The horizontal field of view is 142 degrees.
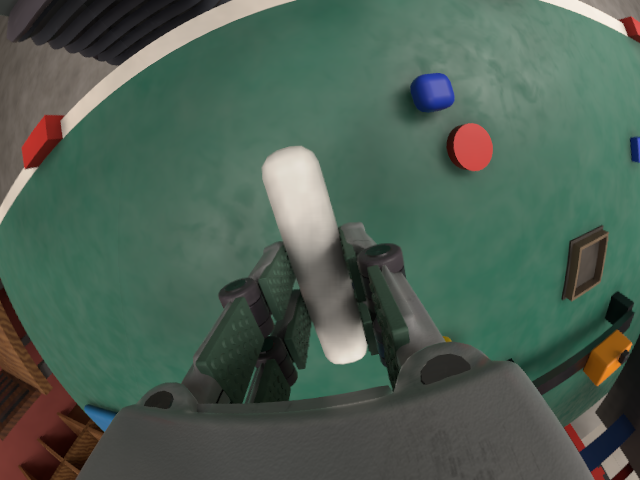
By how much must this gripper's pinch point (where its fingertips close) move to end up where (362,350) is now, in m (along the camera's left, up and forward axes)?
(-0.023, -0.040, 0.014)

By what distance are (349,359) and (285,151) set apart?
0.118 metres

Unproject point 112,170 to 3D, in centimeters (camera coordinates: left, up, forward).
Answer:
(25.0, 8.4, 23.1)

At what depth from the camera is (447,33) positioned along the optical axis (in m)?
0.179

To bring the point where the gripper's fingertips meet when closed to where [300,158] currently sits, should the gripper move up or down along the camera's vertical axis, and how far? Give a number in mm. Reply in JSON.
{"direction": "up", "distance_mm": 60}

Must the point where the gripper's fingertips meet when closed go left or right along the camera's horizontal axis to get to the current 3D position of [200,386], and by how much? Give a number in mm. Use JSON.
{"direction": "left", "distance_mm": 32}

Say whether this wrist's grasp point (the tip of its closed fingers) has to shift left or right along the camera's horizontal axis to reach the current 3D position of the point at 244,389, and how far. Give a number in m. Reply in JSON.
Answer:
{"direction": "left", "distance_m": 0.024}

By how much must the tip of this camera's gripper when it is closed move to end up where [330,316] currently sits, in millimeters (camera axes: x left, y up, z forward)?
(-3, -15, 3)

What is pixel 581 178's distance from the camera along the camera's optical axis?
0.213 metres

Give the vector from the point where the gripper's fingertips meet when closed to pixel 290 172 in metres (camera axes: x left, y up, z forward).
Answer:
(0.015, 0.054, -0.019)

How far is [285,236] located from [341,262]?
0.098 ft

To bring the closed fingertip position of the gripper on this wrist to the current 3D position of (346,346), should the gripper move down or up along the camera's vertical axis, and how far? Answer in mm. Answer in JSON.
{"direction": "down", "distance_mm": 35}

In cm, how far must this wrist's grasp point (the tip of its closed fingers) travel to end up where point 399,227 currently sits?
14.5

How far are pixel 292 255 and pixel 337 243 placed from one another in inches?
0.88

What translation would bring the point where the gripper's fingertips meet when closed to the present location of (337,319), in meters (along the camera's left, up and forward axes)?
(-0.007, -0.017, 0.003)

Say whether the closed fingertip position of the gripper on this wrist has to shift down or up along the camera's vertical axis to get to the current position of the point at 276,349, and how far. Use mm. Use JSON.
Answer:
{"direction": "down", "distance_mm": 20}

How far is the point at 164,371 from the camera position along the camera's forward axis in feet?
1.077

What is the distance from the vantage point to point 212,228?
0.250m

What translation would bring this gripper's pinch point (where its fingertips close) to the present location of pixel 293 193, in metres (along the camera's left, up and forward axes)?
(0.014, 0.045, -0.016)

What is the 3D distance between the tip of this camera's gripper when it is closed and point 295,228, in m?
0.035
